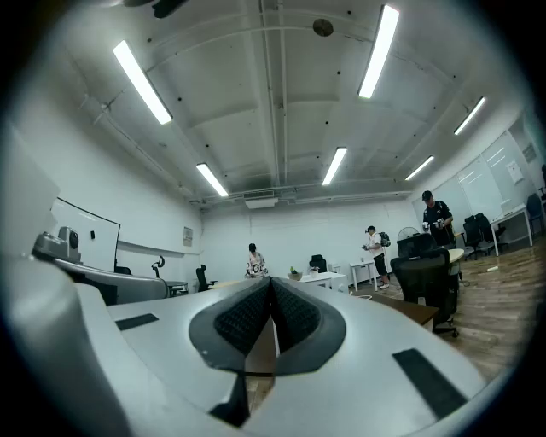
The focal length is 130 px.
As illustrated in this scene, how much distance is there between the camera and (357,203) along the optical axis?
415.0cm

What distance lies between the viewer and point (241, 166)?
321.9 centimetres

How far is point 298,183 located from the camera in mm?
4391

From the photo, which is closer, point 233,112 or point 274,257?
point 233,112

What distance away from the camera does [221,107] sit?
1.715 meters

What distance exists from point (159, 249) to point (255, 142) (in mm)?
3446

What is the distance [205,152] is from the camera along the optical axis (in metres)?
2.446

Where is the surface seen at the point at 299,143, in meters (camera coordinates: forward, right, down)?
(2.843, 0.646, -1.754)

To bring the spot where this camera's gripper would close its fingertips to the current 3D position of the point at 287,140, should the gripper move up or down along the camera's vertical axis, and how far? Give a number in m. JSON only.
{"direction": "up", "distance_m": 1.811}

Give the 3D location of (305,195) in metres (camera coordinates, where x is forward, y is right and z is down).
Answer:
(4.298, 1.117, -0.705)

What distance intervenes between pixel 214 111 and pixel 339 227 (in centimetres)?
444.2

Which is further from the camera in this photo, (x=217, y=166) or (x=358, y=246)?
(x=358, y=246)

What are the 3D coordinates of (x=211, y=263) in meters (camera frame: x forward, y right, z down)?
(3.981, -2.089, 1.580)

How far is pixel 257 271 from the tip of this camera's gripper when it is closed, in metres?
3.203

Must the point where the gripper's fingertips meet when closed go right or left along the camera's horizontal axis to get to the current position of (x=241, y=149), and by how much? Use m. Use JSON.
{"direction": "left", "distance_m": 0.723}

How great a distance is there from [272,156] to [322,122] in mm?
1355

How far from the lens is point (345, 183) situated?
4.331m

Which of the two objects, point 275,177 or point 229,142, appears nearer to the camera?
point 229,142

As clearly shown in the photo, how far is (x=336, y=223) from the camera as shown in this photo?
13.201 ft

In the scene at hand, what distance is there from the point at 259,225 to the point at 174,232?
2.594m

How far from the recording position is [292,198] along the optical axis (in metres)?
3.857

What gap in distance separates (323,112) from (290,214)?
3.024 m

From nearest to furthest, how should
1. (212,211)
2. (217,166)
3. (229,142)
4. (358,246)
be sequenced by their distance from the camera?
(229,142), (217,166), (358,246), (212,211)

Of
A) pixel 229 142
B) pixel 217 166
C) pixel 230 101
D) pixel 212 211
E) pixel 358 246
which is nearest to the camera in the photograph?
pixel 230 101

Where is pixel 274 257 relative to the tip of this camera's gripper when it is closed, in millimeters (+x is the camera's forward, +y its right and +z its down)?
(3787, 44, 1211)

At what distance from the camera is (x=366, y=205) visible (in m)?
4.092

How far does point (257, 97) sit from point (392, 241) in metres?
5.594
